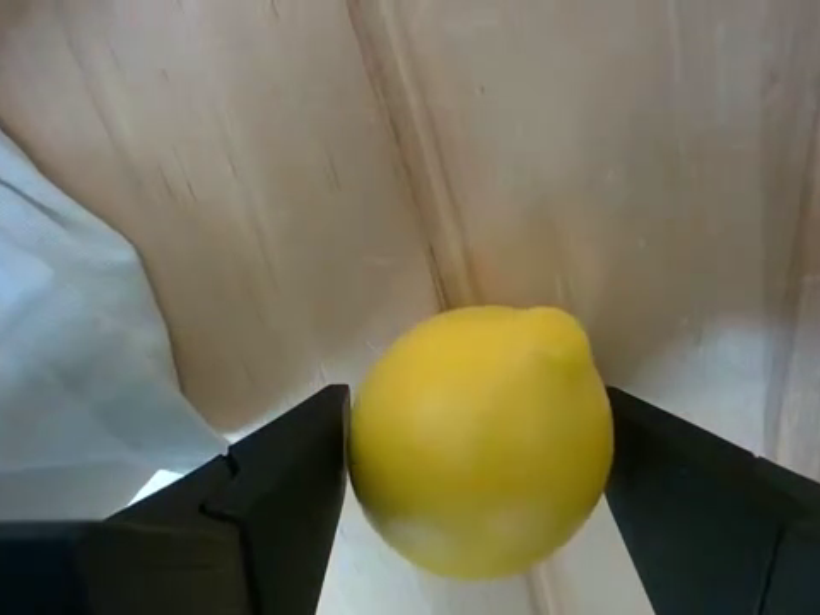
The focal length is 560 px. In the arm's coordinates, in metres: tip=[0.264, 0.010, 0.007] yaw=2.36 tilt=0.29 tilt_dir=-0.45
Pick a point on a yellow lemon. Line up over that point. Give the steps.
Yellow lemon: at (480, 434)
Going straight down, the gripper lands at: (473, 409)
Error right in the picture ≈ 0.006 m
Error up in the picture ≈ 0.014 m (measured in the arm's xy plane; from this camera angle, the point appears below the landing spot)
Picture right, in the arm's axes = (cos(yaw), sin(yaw)) = (cos(2.36), sin(2.36)) = (-0.710, 0.704)
Picture up, in the arm's axes = (-sin(yaw), cos(yaw)) = (-0.704, -0.710)
Move = error right × picture right + error up × picture up = 0.006 × (-0.710, 0.704) + 0.014 × (-0.704, -0.710) = (-0.014, -0.006) m
Goal = tip + move = (0.264, 0.010) + (-0.014, -0.006) = (0.250, 0.004) m
Distance to move = √((-0.014)² + (-0.006)²) = 0.015 m
Lined up to begin with (within 0.02 m)? 0.015 < 0.02, so yes
